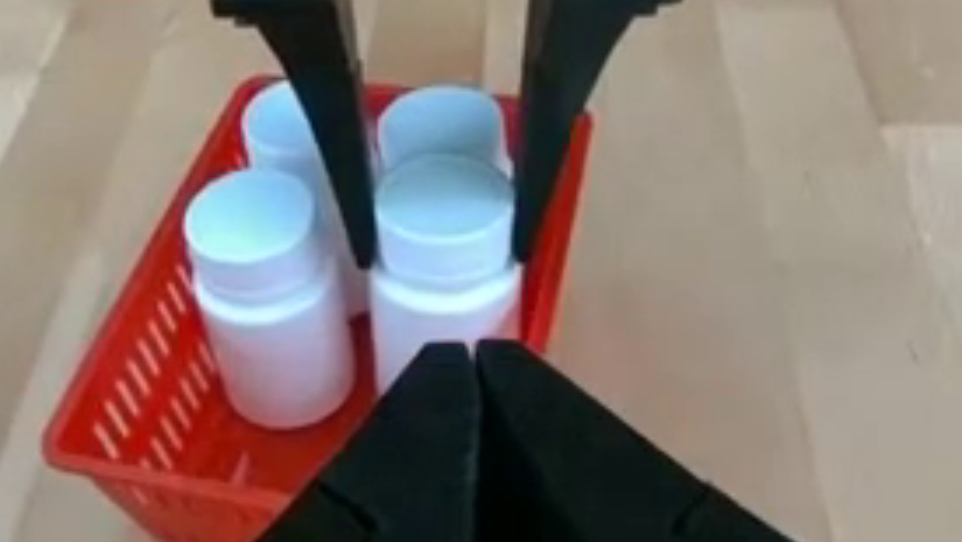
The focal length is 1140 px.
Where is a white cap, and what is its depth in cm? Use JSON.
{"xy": [446, 197], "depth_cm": 29.1}
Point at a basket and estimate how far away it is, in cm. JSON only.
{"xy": [134, 407], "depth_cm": 30.7}
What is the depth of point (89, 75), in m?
0.490
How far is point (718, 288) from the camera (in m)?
0.361
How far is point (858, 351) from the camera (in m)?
0.336
